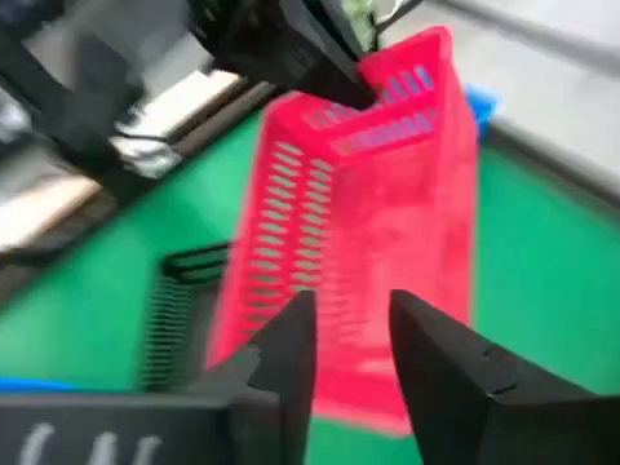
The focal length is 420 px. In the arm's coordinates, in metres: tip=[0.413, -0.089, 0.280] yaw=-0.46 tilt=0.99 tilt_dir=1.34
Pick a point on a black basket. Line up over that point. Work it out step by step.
Black basket: pixel (190, 270)
Where the gripper would land: (437, 447)
Gap right in the picture: about -0.235 m
Gap up in the picture: about 0.179 m
Picture right, in the arm's axes = (cos(yaw), sin(yaw)) = (cos(-0.46), sin(-0.46)) = (0.896, -0.444)
Picture up, in the arm's axes = (-sin(yaw), cos(yaw)) = (0.444, 0.896)
Move = gap right * picture right + gap up * picture up = -0.235 * (0.896, -0.444) + 0.179 * (0.444, 0.896) = (-0.131, 0.265) m
Target = tip + move = (0.413, -0.089) + (-0.131, 0.265) = (0.282, 0.176) m
Distance to move = sqrt((-0.131)^2 + 0.265^2) = 0.296 m
Lined up before the move (within 0.02 m)? 0.296 >= 0.02, so no
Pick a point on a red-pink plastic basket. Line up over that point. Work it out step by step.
Red-pink plastic basket: pixel (357, 226)
Where the gripper would land: (437, 447)
Gap right in the picture: about -0.018 m
Gap up in the picture: about 0.097 m
Picture right, in the arm's axes = (cos(yaw), sin(yaw)) = (cos(-0.46), sin(-0.46)) = (0.896, -0.444)
Picture up, in the arm's axes = (-sin(yaw), cos(yaw)) = (0.444, 0.896)
Move = gap right * picture right + gap up * picture up = -0.018 * (0.896, -0.444) + 0.097 * (0.444, 0.896) = (0.027, 0.095) m
Target = tip + move = (0.413, -0.089) + (0.027, 0.095) = (0.440, 0.006) m
Distance to move = sqrt(0.027^2 + 0.095^2) = 0.099 m
Lined up before the move (within 0.02 m)? 0.099 >= 0.02, so no
